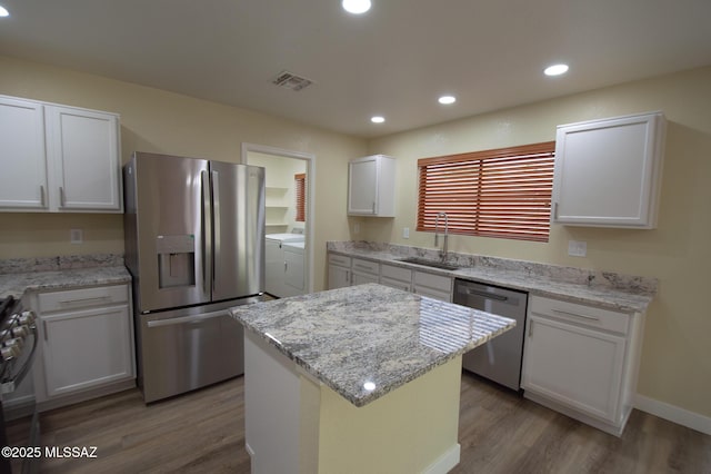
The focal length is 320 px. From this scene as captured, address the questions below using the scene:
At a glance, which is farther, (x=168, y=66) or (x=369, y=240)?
(x=369, y=240)

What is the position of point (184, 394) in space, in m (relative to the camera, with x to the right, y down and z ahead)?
(-1.33, 1.23, 2.46)

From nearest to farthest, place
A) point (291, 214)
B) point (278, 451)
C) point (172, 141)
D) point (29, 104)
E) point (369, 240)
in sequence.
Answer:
1. point (278, 451)
2. point (29, 104)
3. point (172, 141)
4. point (369, 240)
5. point (291, 214)

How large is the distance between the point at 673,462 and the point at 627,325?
2.68 ft

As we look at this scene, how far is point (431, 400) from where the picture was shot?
4.99 feet

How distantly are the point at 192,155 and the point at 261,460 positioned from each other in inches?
104

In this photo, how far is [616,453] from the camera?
1945 mm

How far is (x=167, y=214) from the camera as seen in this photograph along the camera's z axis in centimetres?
227

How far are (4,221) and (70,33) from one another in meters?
1.45

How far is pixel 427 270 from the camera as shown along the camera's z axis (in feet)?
9.91

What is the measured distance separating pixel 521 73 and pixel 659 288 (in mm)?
1833

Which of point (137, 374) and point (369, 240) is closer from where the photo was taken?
point (137, 374)

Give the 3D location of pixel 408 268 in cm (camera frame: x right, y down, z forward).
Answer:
(54, 32, 321)

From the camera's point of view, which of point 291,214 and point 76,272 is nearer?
point 76,272

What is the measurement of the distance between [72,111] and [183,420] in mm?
2295

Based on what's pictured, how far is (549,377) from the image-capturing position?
231cm

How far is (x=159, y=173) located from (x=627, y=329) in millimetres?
3259

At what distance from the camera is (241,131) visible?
3307 mm

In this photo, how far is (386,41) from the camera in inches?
75.0

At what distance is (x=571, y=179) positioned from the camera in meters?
2.41

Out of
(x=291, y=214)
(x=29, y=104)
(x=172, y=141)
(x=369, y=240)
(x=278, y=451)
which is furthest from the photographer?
(x=291, y=214)

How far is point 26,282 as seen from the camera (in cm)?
211

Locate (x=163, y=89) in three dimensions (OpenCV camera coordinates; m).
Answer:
(-1.69, -1.30, 2.77)
